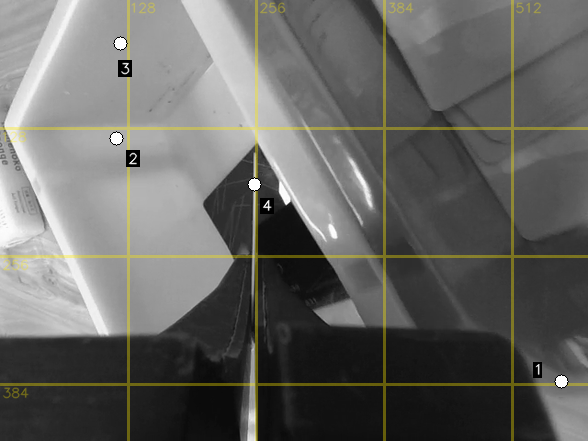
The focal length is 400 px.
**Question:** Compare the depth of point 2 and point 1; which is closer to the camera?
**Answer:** point 1

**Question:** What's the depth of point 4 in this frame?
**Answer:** about 7.3 inches

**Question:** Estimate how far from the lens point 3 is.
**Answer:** about 5.5 inches

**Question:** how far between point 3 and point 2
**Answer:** about 2.2 inches

